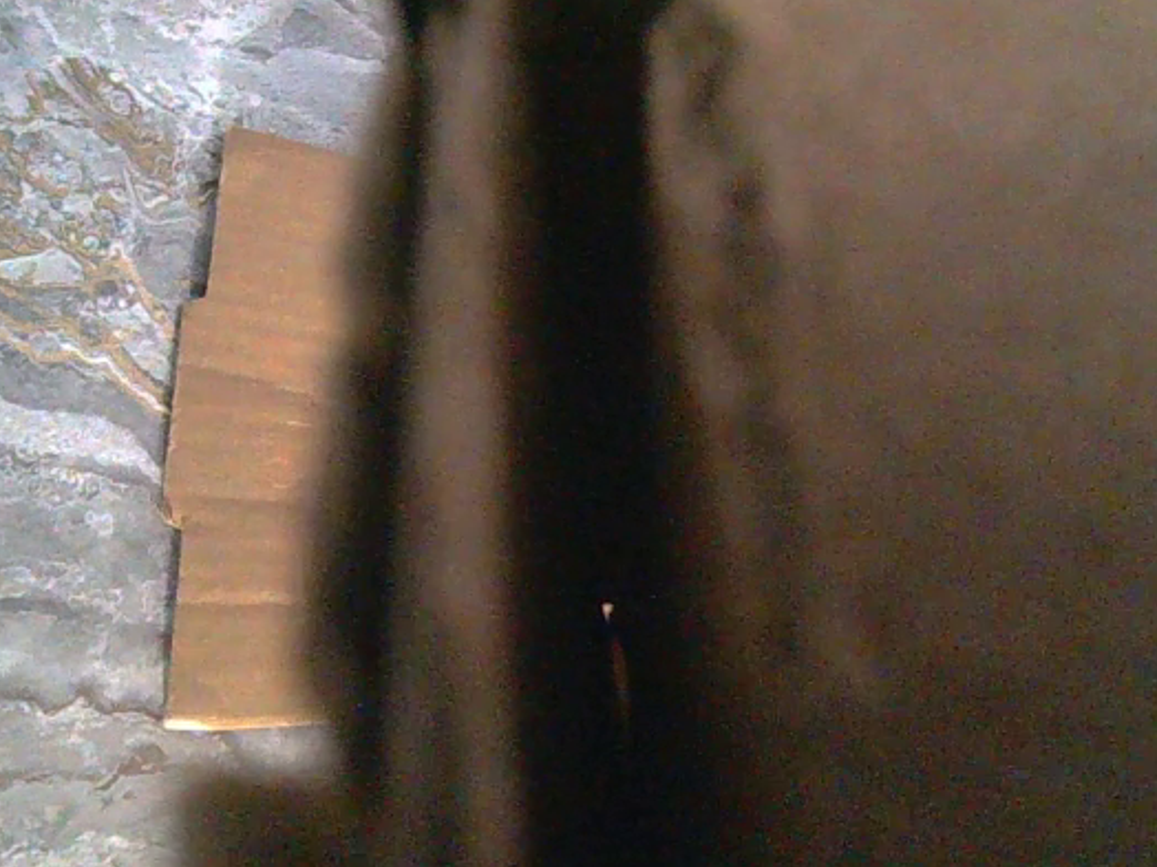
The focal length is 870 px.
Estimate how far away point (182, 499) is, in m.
0.212
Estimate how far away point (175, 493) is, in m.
0.211
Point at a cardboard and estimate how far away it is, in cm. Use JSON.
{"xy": [263, 334], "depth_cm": 23.1}
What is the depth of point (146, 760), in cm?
20.2
